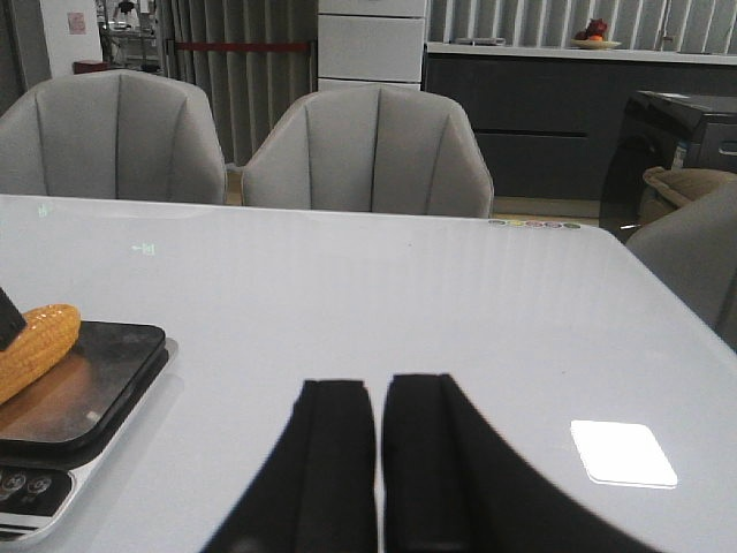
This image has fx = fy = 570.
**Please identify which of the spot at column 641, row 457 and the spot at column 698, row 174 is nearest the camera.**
The spot at column 641, row 457.

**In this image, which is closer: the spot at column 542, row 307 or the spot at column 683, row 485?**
The spot at column 683, row 485.

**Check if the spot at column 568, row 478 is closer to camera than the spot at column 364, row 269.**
Yes.

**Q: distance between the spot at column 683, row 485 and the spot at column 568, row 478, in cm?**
7.4 centimetres.

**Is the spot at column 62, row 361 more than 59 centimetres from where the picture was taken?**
No.

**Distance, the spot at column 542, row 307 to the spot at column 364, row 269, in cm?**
21.0 centimetres.

